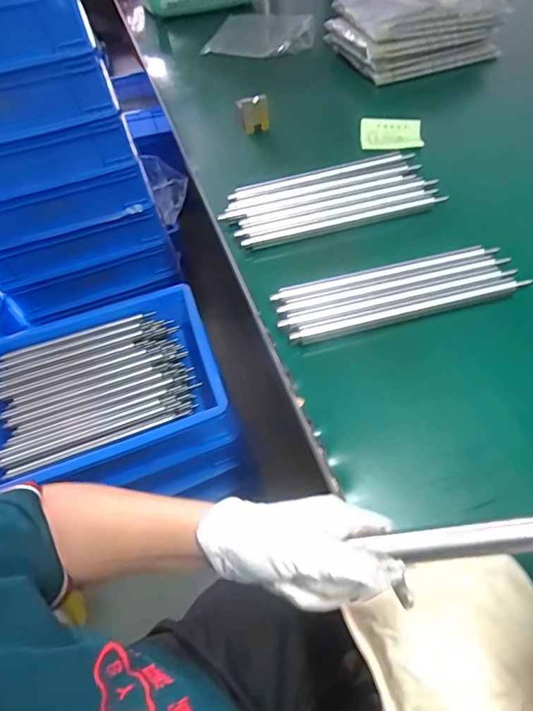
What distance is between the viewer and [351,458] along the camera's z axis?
0.57 metres

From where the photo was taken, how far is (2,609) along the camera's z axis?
0.747 ft

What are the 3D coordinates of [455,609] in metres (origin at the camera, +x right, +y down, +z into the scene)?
(0.136, 0.181, 0.302)

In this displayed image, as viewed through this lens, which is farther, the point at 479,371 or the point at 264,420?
the point at 264,420

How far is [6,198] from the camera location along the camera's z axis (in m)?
0.90

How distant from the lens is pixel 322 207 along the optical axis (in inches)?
22.78

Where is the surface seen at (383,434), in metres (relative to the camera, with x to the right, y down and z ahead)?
(0.155, 0.102, 0.561)

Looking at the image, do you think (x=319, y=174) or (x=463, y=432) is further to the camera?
(x=319, y=174)

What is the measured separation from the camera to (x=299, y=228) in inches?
21.98

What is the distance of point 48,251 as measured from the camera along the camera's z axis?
1.01 meters

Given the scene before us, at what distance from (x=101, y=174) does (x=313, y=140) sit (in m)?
0.45

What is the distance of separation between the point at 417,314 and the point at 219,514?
0.29 metres

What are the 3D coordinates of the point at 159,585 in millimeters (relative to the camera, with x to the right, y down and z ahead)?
(-118, 263, 522)

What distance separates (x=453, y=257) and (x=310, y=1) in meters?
1.16

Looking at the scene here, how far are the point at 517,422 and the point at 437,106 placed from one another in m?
0.67

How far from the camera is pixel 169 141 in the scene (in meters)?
1.55

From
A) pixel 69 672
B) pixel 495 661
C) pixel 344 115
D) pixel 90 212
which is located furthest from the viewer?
pixel 90 212

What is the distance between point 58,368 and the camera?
31.85 inches

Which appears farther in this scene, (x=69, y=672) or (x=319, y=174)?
(x=319, y=174)

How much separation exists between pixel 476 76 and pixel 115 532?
98.3cm

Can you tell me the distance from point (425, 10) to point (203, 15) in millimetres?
529

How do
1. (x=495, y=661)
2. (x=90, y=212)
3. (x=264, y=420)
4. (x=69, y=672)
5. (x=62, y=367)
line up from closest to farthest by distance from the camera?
(x=69, y=672) → (x=495, y=661) → (x=62, y=367) → (x=90, y=212) → (x=264, y=420)

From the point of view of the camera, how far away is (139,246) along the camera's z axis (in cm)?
107.6
